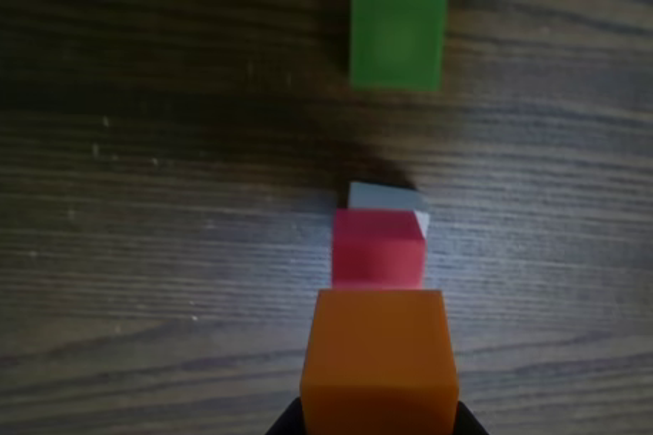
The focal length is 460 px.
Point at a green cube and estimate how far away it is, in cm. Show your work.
Location: (397, 42)
Endpoints: (350, 45), (442, 45)
Span in the image = 442 - 350 = 92 px
Real span: about 2.6 cm
Distance from the camera = focal length * real span / span in the image = 460 * 2.6 / 92 = 13.0 cm
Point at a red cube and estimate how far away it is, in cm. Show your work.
Location: (378, 253)
Endpoints: (332, 248), (425, 248)
Span in the image = 425 - 332 = 93 px
Real span: about 2.5 cm
Distance from the camera = focal length * real span / span in the image = 460 * 2.5 / 93 = 12.4 cm
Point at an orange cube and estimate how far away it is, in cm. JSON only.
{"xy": [379, 374], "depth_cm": 8.0}
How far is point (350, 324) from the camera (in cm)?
8.9
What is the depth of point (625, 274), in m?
0.189
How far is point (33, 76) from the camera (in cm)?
15.1
